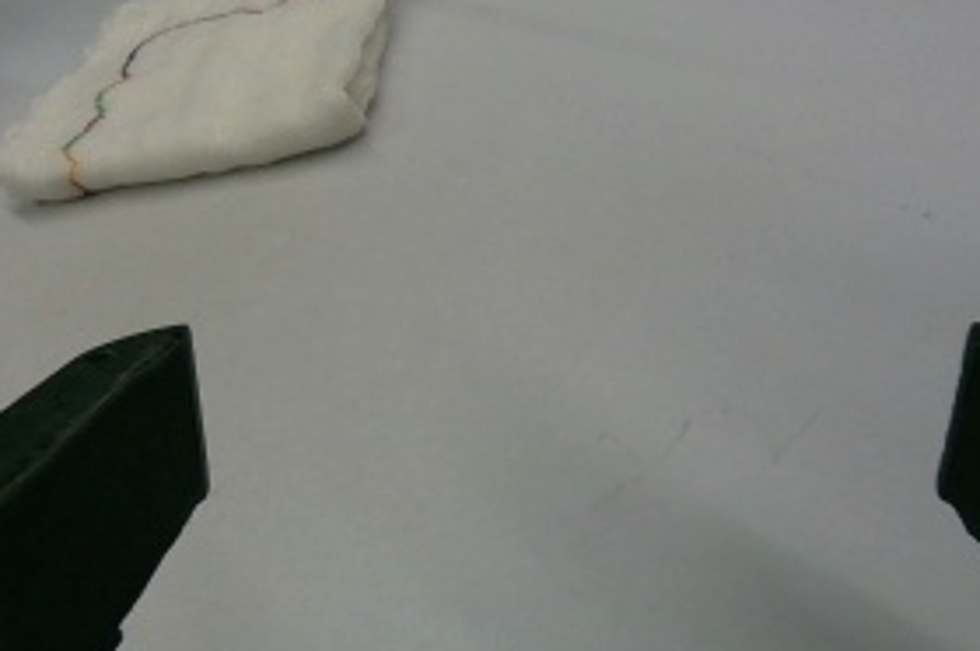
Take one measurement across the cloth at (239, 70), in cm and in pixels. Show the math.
Physical size ≈ 15.5 cm
Edge pixels: (1, 146), (384, 25)
Apparent size = sqrt((384 - 1)^2 + (146 - 25)^2) = 402 px
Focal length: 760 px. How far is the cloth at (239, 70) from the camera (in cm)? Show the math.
Distance = focal length * physical size / apparent size = 760 * 15.5 / 402 = 29.3 cm
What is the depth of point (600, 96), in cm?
24.2
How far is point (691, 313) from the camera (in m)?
0.176
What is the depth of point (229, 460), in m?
0.181
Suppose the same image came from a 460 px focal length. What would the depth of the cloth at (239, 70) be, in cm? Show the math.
Distance = focal length * physical size / apparent size = 460 * 15.5 / 402 = 17.7 cm
